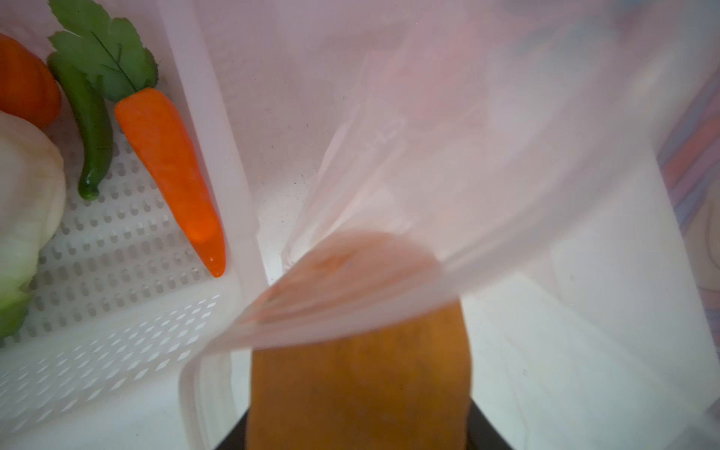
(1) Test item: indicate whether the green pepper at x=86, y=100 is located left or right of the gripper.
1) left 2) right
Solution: 1
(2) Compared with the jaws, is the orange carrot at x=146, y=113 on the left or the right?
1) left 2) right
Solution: 1
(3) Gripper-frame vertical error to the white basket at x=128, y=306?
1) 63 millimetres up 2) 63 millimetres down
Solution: 2
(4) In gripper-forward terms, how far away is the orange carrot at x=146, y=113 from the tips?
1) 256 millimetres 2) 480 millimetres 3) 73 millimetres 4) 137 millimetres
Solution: 4
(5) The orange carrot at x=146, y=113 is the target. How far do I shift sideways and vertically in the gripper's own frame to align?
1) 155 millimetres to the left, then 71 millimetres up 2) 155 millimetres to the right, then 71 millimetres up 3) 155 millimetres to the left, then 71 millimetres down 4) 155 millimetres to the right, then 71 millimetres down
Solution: 1
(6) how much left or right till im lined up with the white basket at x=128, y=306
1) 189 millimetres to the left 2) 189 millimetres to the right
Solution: 1
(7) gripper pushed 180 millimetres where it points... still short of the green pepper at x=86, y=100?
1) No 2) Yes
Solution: 1
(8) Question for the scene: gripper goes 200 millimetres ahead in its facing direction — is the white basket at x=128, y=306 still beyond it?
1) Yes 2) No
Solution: 2
